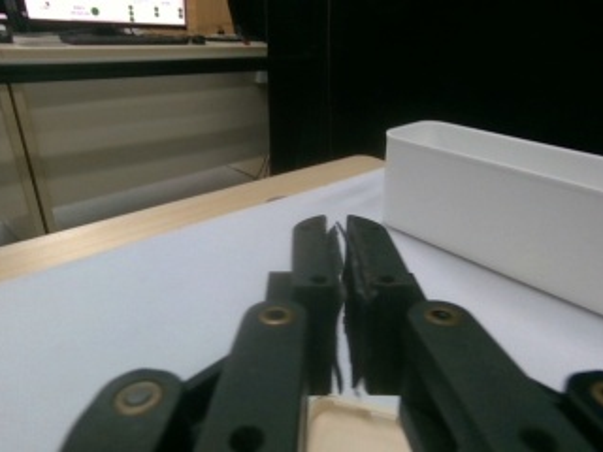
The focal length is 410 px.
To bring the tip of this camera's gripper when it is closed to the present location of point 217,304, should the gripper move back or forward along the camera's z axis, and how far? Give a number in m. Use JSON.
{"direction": "forward", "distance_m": 0.178}

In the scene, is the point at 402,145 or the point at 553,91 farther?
the point at 553,91

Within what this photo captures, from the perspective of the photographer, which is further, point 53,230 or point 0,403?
point 53,230

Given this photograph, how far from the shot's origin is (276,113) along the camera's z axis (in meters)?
1.378

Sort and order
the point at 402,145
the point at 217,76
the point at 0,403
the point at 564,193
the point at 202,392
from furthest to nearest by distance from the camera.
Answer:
the point at 217,76
the point at 402,145
the point at 564,193
the point at 0,403
the point at 202,392

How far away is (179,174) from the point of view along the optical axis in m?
1.654

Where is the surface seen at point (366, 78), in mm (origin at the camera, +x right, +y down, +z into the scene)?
(203, -464, 1284)

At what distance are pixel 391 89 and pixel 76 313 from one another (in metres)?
1.138

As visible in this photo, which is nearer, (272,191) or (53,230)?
(272,191)

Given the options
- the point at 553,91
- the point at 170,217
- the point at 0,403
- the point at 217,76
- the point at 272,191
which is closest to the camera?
the point at 0,403

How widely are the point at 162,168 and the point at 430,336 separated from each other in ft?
5.392

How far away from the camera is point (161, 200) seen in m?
1.631

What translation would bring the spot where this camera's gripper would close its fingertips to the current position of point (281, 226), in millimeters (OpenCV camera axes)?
(-28, -7, 289)

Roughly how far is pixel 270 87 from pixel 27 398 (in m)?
1.241

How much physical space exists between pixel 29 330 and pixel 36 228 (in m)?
1.280

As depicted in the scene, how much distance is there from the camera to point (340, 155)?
58.73 inches

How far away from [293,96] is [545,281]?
3.865 feet

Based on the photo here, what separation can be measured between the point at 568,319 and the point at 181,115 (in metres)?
1.503

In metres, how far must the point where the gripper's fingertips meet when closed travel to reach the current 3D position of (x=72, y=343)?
0.211

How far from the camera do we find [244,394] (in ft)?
0.168

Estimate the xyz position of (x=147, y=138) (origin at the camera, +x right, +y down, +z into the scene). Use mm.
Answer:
(-568, -324, 1499)

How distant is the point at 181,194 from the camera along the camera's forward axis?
1.689 metres

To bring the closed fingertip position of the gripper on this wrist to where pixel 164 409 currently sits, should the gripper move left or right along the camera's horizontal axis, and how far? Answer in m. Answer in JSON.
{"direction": "left", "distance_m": 0.026}

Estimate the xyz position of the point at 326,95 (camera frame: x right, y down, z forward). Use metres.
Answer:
(0.088, -0.459, 1.435)

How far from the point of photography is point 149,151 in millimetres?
1522

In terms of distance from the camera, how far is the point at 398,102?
1210 mm

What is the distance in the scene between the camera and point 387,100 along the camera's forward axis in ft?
4.078
